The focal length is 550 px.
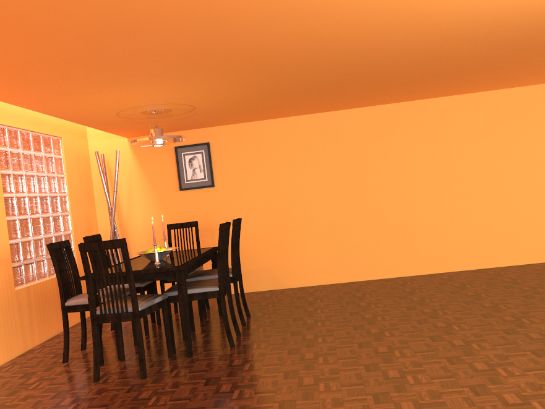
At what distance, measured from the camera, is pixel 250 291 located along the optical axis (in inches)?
220

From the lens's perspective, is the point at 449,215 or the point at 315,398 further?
the point at 449,215

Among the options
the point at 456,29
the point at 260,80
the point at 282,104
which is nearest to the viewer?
the point at 456,29

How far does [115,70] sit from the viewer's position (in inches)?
116

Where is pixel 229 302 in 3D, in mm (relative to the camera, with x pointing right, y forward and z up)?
(-301, 3812, -684)

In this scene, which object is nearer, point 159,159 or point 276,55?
point 276,55

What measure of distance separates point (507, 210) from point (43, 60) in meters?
4.43

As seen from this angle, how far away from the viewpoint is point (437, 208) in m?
5.42

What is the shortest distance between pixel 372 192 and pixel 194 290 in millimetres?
2534

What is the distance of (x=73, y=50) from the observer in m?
2.52

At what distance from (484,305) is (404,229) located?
1.63 meters

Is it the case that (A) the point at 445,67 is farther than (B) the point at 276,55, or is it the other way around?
(A) the point at 445,67

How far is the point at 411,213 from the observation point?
5441 millimetres

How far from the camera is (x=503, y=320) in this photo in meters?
3.46

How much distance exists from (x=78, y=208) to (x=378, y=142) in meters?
3.00

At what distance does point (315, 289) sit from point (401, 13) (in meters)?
3.22

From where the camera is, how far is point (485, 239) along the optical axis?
212 inches

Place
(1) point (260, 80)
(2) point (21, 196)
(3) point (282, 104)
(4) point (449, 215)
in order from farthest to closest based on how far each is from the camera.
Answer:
1. (4) point (449, 215)
2. (3) point (282, 104)
3. (2) point (21, 196)
4. (1) point (260, 80)

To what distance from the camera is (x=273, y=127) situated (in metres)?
5.52

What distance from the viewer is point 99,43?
2.47 meters

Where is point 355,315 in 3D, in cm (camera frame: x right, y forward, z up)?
(61, 403, -81)

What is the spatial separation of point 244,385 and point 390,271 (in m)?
3.00

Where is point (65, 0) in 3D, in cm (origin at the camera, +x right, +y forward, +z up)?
(-74, 194, 73)
